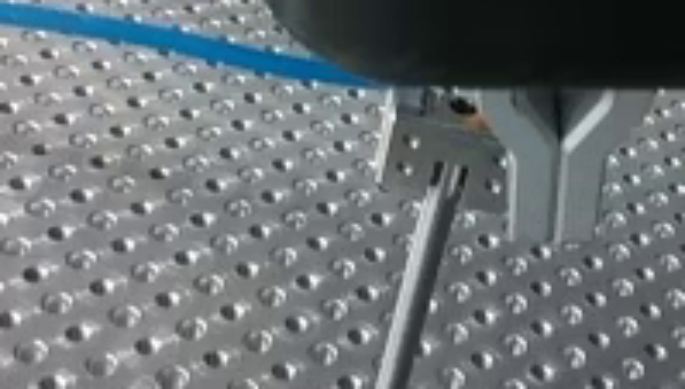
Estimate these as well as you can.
the post located at column 414, row 301 z distance from camera - 24.9 cm
the point at column 301, row 335 z distance from camera - 33.0 cm
the point at column 445, row 170 z distance from camera - 22.2 cm
the point at column 652, row 160 z distance from camera - 43.5 cm
the point at column 487, row 142 z distance from camera - 21.4 cm
